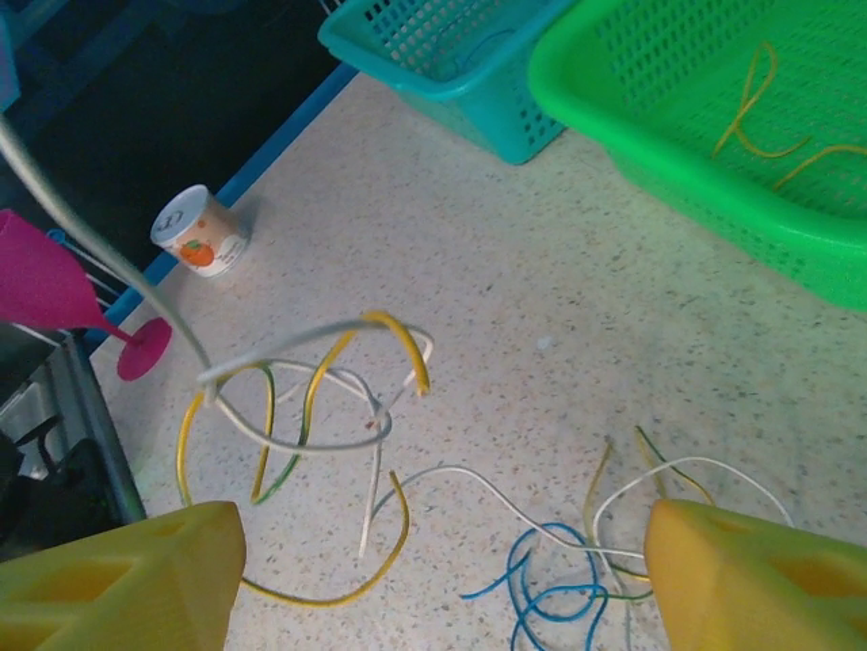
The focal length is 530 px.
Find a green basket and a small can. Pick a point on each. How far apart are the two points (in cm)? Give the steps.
Green basket: pixel (645, 75), depth: about 34.6 cm
Small can: pixel (197, 229), depth: about 50.8 cm
Offset in the image plane: about 37.4 cm
Depth offset = 50.8 - 34.6 = 16.2 cm
Distance = sqrt(offset in the image plane^2 + depth offset^2) = sqrt(37.4^2 + 16.2^2) = 40.8 cm
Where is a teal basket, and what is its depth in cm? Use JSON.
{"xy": [453, 57], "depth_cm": 53.3}
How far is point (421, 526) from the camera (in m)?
0.298
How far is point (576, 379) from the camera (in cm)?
30.0
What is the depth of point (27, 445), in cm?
53.6
